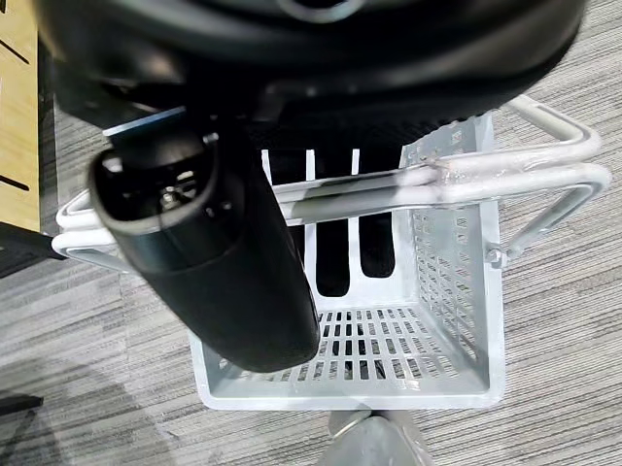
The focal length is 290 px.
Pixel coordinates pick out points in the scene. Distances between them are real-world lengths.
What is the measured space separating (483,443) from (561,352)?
0.705 ft

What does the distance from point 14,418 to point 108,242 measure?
0.98m

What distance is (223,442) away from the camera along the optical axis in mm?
613

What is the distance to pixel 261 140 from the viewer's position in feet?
0.24

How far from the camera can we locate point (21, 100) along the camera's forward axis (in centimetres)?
80.6

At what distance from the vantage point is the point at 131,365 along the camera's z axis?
0.69 m

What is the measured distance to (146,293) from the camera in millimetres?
730

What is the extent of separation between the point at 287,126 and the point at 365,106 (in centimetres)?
1.8

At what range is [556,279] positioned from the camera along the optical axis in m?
0.56

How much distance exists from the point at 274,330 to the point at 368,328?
12.13 inches

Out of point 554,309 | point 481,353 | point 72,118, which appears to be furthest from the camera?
point 72,118

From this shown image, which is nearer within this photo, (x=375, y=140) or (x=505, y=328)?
(x=375, y=140)

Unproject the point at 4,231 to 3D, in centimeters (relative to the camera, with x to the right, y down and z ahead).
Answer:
(-68.4, -2.2, 64.5)

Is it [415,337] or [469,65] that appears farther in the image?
[415,337]

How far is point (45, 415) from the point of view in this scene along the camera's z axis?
698 millimetres

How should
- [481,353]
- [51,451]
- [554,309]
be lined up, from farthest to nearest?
[51,451] → [554,309] → [481,353]

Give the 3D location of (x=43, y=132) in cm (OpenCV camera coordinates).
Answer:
(-82.0, -33.3, 89.1)

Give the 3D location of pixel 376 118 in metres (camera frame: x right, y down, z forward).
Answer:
(0.015, -0.028, 0.068)

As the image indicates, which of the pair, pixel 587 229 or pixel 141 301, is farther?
pixel 141 301

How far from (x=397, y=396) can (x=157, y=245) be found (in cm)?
25.7

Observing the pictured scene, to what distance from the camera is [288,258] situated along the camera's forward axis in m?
0.07

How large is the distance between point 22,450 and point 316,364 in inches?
34.64

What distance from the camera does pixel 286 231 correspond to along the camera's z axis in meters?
0.07
